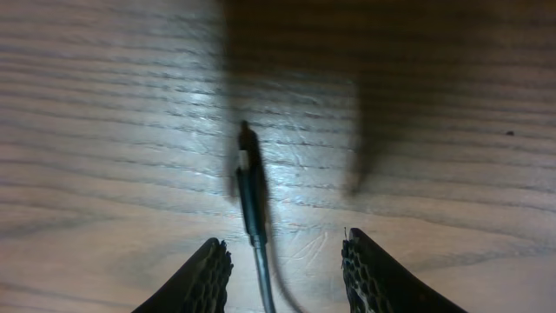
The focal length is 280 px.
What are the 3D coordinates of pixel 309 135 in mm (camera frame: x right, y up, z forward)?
(11, 6, 88)

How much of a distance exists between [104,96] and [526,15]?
11.3 cm

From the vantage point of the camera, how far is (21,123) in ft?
0.29

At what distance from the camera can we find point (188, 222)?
111mm

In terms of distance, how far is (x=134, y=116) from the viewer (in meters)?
0.09

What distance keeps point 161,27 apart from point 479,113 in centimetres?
9.2

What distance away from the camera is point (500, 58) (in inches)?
2.90

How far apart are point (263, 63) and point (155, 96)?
0.03 m

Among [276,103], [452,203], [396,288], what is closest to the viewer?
[396,288]

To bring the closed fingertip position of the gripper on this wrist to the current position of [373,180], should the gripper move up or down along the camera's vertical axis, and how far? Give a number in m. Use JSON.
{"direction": "up", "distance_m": 0.026}

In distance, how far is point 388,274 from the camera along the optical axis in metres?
0.07

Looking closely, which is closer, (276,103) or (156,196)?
(276,103)

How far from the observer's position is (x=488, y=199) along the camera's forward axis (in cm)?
10.1

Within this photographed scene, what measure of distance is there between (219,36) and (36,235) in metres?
0.12

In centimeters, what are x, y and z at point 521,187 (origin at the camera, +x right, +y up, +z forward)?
(8.6, -1.1, 9.8)

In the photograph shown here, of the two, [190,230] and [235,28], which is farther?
[190,230]

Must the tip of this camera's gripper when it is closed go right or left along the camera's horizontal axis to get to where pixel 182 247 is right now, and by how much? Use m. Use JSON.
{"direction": "left", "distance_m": 0.040}

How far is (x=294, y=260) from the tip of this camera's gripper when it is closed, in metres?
0.03

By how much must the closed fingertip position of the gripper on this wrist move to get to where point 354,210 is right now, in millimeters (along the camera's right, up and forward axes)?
(30, 14, 11)

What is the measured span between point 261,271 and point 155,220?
0.05 m

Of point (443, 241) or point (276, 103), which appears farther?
point (443, 241)

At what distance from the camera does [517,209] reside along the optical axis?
0.10m

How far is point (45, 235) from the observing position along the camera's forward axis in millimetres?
118

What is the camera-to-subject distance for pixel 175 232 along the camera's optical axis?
115 millimetres

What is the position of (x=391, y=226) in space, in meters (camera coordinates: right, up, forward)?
(0.046, -0.028, 0.110)

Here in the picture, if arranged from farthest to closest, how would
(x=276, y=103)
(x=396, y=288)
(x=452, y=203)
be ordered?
(x=452, y=203) → (x=276, y=103) → (x=396, y=288)
